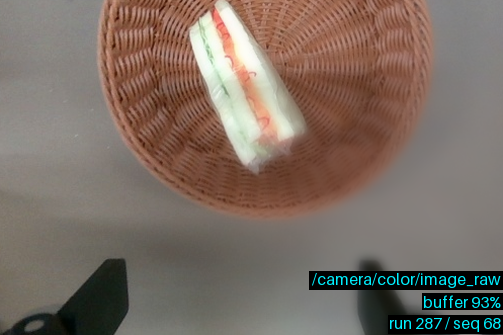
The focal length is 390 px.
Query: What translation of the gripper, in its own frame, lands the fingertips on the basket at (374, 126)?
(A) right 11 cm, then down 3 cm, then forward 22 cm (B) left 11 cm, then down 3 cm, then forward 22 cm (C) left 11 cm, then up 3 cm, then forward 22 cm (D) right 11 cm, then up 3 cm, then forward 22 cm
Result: D
